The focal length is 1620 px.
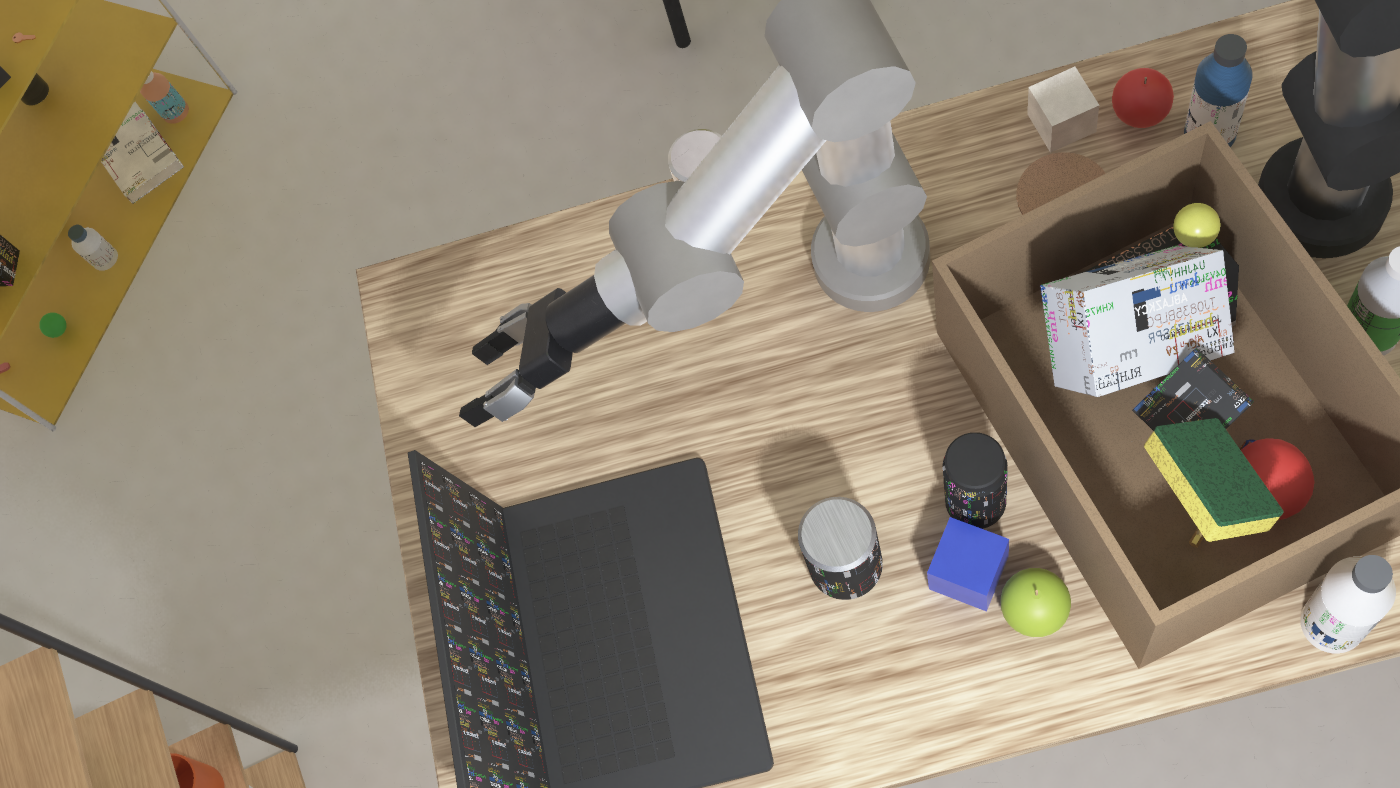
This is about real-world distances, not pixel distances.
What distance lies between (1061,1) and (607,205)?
54.39 inches

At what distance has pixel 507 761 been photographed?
149.0 cm

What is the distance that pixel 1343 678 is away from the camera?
2.371 m

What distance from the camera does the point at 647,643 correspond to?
1611 millimetres

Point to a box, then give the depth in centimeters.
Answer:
(1137, 319), 148.0 centimeters

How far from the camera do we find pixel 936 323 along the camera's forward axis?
1.675 metres

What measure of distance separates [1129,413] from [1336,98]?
1.200ft

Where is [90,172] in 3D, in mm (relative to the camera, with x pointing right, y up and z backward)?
(-1050, 382, -2788)

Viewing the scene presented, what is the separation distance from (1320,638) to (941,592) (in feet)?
1.147

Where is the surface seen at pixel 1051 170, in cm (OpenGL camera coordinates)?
(37.9, 24.1, -174.3)

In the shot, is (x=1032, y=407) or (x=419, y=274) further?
(x=419, y=274)

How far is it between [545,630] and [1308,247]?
2.838 ft

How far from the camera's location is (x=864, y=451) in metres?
1.663

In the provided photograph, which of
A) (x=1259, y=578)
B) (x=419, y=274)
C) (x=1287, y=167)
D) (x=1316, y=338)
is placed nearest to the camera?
(x=1259, y=578)

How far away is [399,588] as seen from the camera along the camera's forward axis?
2.666 metres

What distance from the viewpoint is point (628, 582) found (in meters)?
1.638

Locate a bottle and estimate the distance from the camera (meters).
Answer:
(1348, 603), 1.394 meters

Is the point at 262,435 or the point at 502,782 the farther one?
the point at 262,435

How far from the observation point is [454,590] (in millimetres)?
1497
